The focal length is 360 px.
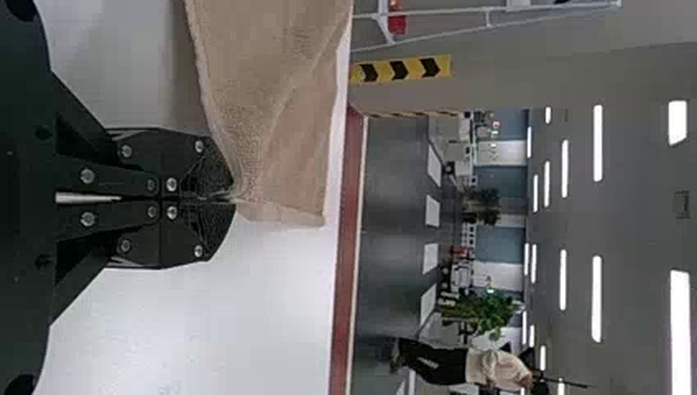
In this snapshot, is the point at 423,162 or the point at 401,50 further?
the point at 423,162

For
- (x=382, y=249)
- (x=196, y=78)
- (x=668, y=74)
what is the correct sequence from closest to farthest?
(x=196, y=78)
(x=668, y=74)
(x=382, y=249)

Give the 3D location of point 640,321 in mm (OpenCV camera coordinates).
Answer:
(3181, 1396, 3928)

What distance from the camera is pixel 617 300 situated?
4.596 meters

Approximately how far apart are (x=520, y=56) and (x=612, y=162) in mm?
4134

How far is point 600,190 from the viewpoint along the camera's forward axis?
17.775ft

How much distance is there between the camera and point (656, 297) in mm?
3590

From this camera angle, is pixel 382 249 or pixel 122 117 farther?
pixel 382 249

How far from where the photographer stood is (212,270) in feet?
1.050

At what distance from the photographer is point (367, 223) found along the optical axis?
11.440 feet

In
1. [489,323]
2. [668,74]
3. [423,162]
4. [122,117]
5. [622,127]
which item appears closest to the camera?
[122,117]

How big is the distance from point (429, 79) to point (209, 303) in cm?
217.5

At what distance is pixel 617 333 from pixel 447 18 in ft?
15.346

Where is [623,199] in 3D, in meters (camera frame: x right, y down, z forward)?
(3.459, 0.051, 4.531)

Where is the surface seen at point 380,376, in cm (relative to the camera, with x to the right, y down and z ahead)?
(30.4, 205.2, 405.1)

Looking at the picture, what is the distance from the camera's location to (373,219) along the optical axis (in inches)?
144.47

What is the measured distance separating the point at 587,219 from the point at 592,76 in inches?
192.75

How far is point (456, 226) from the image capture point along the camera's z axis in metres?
9.797

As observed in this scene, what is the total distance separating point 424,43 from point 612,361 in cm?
499.1

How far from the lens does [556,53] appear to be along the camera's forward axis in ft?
6.123

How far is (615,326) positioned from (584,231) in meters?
1.991

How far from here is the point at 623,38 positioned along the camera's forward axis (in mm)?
1763
